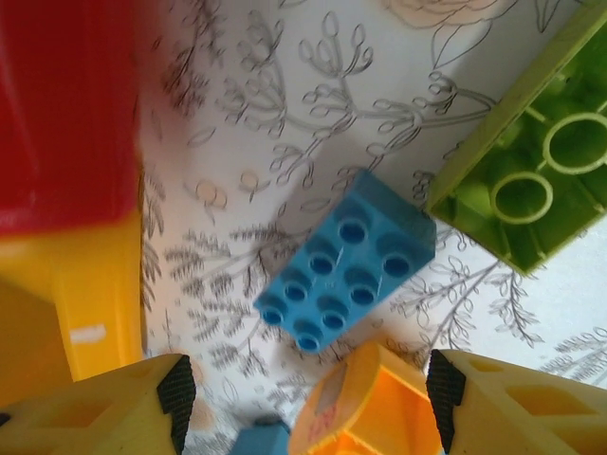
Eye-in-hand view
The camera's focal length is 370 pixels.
Q1. Does hugging the left side of the frame give more or less clearance from the large green brick at (531,185) than hugging the right side?
A1. More.

Q2. Which is nearer the right edge of the frame, the large green brick at (531,185) or the blue six-stud brick at (346,261)?
A2. The large green brick.

